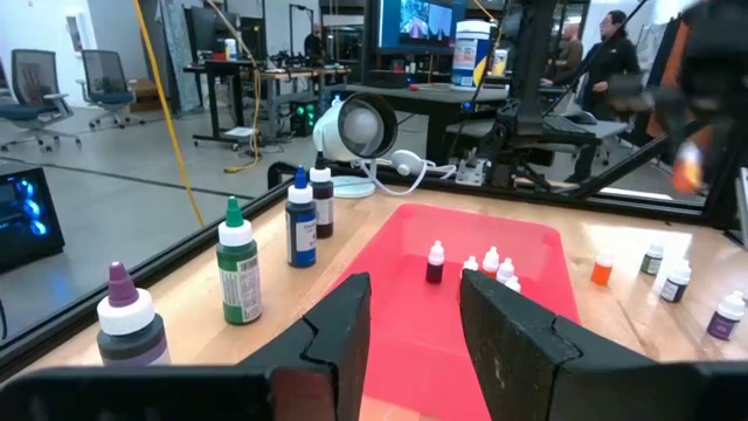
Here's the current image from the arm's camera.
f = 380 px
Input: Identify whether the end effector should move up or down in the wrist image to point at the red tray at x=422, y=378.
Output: Nudge it down.
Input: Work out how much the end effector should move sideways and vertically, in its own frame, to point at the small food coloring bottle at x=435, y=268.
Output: Go 5.3 cm right and 14.4 cm down.
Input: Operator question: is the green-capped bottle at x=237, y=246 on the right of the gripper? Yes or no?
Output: no
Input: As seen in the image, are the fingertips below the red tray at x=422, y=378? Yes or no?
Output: No.
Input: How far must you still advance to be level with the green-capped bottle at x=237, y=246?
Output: Still 19.4 cm.
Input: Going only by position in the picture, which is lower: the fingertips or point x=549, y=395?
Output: Point x=549, y=395 is lower in the picture.
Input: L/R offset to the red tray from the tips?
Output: Probably 2.1 cm right.
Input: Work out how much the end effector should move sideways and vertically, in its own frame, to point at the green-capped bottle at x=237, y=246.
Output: It's 12.9 cm left and 7.8 cm down in the gripper's frame.
